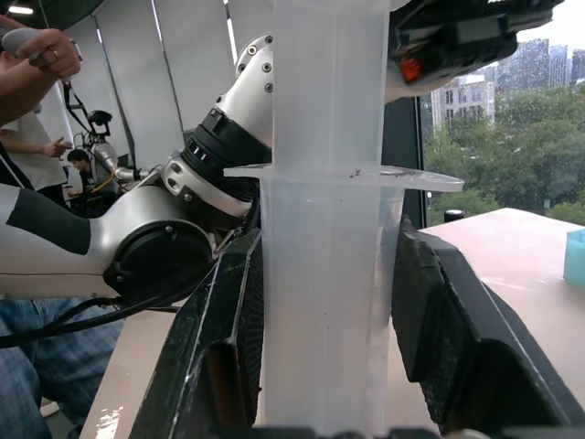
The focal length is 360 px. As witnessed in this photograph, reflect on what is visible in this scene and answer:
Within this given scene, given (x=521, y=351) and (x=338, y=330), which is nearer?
(x=521, y=351)

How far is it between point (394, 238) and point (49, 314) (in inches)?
33.61

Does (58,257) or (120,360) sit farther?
(120,360)

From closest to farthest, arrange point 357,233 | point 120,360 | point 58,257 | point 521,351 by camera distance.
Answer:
point 521,351 → point 357,233 → point 58,257 → point 120,360

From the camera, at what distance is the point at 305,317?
0.289 feet

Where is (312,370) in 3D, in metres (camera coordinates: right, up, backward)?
(0.006, -0.038, -0.090)

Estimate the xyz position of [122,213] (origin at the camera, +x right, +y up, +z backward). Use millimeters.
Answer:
(-104, 3, -224)

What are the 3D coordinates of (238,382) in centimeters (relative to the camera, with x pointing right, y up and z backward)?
(-0.9, -2.9, -6.2)

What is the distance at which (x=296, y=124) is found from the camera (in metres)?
0.081

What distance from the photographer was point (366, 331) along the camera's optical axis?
0.281 ft

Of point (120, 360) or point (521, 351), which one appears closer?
point (521, 351)

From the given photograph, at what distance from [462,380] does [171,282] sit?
7.85 inches

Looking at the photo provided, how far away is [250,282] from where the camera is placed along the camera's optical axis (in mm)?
75

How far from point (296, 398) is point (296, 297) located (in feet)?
0.088

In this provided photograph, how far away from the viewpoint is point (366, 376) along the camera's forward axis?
90mm

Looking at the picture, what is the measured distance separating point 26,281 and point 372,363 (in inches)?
8.47

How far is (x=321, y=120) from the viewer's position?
7.9 cm

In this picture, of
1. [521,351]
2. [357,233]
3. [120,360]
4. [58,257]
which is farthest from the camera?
[120,360]

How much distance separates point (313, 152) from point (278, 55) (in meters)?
0.022

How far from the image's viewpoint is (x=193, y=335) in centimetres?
6.2

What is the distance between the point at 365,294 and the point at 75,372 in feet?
2.833

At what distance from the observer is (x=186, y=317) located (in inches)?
2.56

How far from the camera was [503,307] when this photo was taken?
0.061 metres
